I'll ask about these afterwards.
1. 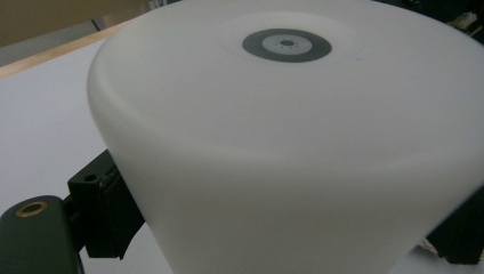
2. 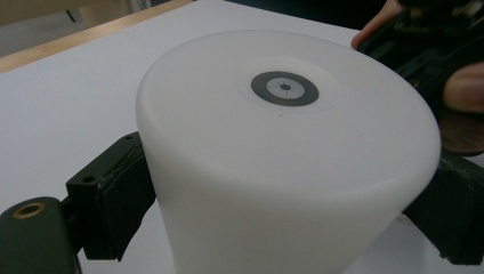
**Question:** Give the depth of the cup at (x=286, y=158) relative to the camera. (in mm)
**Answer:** I'd estimate 51 mm.

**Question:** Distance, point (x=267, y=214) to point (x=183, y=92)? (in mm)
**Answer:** It comes to 36 mm.

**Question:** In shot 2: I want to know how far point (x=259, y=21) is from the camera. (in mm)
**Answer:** About 449 mm.

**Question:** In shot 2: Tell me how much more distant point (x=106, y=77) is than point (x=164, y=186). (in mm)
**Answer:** Estimated 223 mm.

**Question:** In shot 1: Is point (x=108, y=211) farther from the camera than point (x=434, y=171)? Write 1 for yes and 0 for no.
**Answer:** 1

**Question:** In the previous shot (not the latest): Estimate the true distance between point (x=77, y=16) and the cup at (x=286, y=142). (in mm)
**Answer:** Around 1859 mm, point to point.

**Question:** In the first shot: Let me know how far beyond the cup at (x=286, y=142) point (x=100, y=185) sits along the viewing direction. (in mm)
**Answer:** by 21 mm

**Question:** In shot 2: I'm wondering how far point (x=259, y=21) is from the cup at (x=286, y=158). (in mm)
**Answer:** Estimated: 452 mm.

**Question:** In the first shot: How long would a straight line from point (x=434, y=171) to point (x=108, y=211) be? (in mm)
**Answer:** About 76 mm apart.

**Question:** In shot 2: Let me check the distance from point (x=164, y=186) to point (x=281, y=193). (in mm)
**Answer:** That's roughly 31 mm.

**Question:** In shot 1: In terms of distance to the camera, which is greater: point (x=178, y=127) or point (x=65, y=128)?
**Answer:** The more distant is point (x=65, y=128).

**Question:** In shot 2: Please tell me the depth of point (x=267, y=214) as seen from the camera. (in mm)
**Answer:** 48 mm, roughly.

